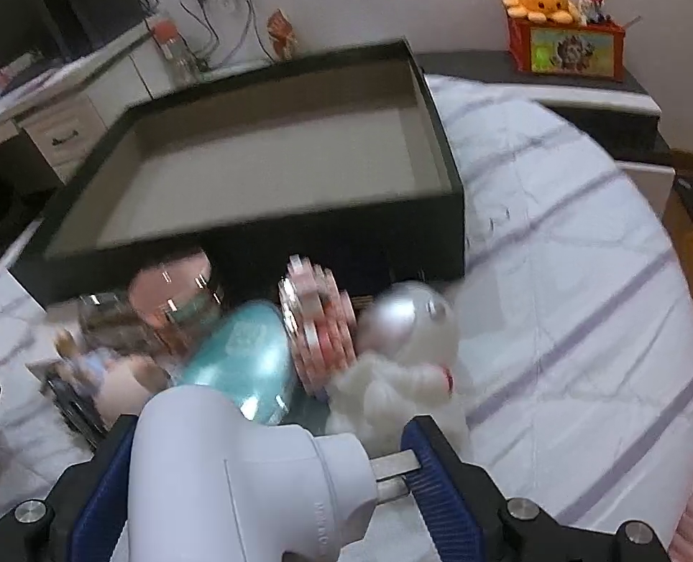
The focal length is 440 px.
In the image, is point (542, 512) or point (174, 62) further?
point (174, 62)

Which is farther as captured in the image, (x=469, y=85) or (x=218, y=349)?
(x=469, y=85)

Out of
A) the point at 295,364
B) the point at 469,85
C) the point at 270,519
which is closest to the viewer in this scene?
the point at 270,519

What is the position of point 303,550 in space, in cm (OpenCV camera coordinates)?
(-0.7, 5.3, 7.6)

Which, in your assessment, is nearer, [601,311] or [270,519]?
[270,519]

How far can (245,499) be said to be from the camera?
71 millimetres

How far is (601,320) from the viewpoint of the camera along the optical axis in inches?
7.48

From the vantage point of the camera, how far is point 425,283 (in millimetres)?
227

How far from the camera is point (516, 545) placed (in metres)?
0.07

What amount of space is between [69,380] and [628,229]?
0.33 m

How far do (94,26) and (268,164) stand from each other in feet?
3.79

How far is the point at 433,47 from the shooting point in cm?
126.0

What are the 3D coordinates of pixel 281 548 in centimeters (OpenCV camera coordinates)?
(-1.0, 4.9, 7.1)

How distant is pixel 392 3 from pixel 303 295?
1.33 metres

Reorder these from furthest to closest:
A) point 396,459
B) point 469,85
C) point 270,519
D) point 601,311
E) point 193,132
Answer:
point 193,132 > point 469,85 > point 601,311 > point 396,459 > point 270,519

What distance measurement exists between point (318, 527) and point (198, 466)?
27mm

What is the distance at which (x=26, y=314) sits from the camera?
276 mm

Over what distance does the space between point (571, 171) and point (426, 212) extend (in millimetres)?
143

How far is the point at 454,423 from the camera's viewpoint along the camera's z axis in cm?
15.4

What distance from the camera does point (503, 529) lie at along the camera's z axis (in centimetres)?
7.1

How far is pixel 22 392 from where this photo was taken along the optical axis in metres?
0.22

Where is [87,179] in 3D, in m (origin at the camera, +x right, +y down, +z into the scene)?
(-0.214, -0.090, 0.321)

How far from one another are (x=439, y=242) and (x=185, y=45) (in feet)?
4.74
